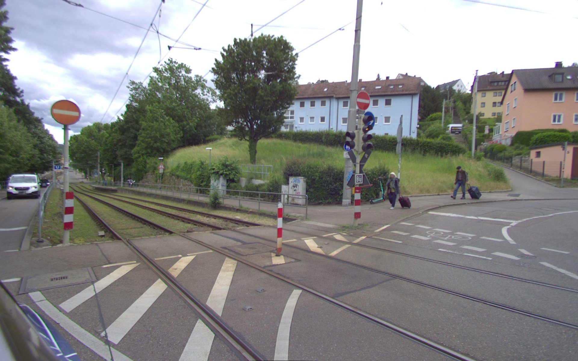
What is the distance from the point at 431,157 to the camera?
33.3 metres

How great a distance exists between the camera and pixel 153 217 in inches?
590

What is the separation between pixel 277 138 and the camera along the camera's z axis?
154 ft

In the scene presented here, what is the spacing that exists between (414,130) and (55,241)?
154 ft

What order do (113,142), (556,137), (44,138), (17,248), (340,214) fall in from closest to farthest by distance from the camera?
(17,248)
(340,214)
(556,137)
(44,138)
(113,142)

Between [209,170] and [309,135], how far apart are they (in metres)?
20.3

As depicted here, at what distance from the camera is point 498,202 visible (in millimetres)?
14898

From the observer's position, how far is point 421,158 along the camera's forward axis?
103ft

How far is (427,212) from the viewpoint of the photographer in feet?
40.0

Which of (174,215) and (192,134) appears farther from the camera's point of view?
(192,134)

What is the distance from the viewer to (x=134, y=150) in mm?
49018

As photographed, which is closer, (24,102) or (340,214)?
(340,214)

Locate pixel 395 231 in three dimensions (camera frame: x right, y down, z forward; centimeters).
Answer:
(319, 145, 866)

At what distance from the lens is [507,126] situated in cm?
4653

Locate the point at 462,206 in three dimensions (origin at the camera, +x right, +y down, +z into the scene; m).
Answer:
(8.02, 1.19, 13.51)

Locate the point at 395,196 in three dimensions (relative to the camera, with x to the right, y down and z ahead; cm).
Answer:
(481, 71, 1304)

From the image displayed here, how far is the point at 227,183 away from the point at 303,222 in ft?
46.6

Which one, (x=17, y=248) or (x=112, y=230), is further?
(x=112, y=230)

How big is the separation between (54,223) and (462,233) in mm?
13114

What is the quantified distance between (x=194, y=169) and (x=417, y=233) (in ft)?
81.6

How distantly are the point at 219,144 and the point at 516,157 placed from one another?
134 feet

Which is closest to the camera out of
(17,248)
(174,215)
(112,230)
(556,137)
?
(17,248)

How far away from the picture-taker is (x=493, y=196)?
16.4 meters
